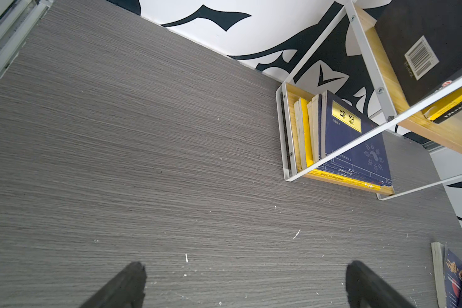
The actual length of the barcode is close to 37 millimeters.
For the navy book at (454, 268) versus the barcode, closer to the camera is the barcode.
